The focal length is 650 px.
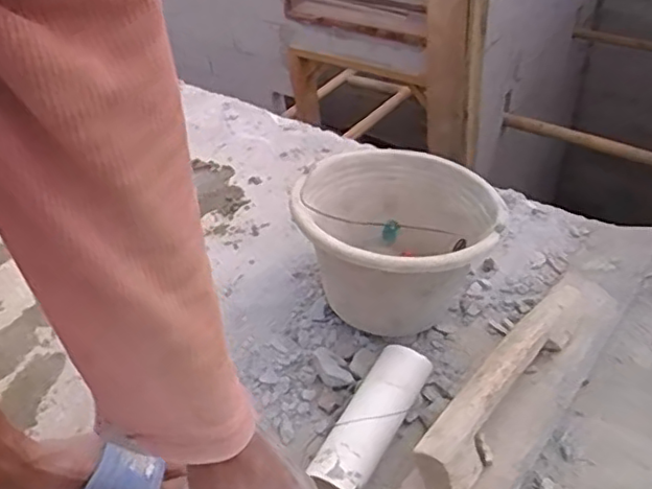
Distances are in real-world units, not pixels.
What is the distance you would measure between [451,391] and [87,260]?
580 mm

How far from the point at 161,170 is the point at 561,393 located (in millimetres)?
548

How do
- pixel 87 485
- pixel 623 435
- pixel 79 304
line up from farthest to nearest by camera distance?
pixel 623 435 → pixel 87 485 → pixel 79 304

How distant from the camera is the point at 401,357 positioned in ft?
2.432

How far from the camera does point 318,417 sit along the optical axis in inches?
30.13

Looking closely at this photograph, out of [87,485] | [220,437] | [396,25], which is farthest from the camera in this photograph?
[396,25]

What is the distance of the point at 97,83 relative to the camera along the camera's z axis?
0.249 m

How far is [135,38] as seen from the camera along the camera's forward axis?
0.257m

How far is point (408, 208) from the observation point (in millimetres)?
915

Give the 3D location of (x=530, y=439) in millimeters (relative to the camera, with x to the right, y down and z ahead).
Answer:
(209, 199, 664)

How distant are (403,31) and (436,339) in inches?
83.42

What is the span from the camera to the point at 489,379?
26.12 inches

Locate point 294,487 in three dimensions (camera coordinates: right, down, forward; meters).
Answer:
(-0.020, 0.152, 0.406)

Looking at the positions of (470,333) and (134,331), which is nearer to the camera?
(134,331)

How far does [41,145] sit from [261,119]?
3.201 ft

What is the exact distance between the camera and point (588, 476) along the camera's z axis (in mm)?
701

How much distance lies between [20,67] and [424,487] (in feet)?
1.829

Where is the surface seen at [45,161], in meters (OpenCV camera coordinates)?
(-0.111, -0.033, 0.258)

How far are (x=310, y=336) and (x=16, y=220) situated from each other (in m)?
0.592

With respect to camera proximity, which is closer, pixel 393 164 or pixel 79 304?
pixel 79 304

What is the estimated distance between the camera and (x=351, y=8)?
2808 millimetres

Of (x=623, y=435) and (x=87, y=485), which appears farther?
(x=623, y=435)

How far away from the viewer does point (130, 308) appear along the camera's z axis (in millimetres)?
301
